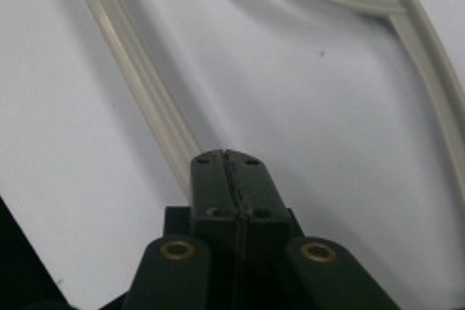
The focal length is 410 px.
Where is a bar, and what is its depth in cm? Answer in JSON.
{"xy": [131, 68], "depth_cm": 15.2}
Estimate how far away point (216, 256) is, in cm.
7.7
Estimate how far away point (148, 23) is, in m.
0.161
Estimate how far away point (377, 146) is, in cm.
13.2
